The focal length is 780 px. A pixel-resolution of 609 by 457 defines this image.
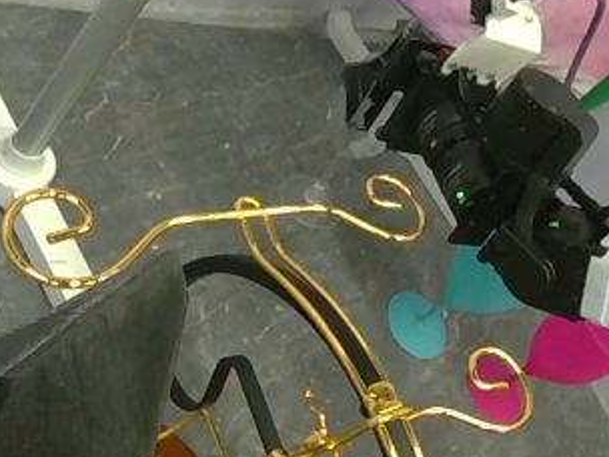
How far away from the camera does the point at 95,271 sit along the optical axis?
646 millimetres

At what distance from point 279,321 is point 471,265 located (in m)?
0.179

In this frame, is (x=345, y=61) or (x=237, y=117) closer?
(x=237, y=117)

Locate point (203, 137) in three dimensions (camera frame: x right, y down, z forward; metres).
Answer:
(-0.096, -0.090, 0.780)

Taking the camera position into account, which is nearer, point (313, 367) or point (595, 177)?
point (313, 367)

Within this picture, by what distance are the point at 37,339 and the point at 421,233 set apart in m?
0.796

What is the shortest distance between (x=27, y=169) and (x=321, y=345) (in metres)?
0.290

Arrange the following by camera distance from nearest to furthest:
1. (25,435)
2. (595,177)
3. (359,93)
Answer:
1. (25,435)
2. (359,93)
3. (595,177)

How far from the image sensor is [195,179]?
2.459 ft

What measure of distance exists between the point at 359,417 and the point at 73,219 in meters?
0.296

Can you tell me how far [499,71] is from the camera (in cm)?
57.6

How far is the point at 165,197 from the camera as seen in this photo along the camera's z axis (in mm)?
720

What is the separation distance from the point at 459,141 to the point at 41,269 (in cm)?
32.3

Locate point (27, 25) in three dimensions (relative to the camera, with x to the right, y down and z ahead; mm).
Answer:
(-249, -185, 734)

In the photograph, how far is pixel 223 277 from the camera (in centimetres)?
70.7

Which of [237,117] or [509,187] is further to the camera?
[237,117]

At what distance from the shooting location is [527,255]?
1.693 ft

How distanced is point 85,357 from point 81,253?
0.556 m

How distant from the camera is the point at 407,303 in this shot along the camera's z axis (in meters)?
0.811

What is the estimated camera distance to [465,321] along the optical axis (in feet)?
2.779

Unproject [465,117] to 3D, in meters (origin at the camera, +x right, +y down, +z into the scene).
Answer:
(0.121, -0.083, 0.574)

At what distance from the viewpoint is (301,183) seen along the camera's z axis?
0.822 meters

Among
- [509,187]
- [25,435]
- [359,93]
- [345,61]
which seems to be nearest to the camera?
[25,435]
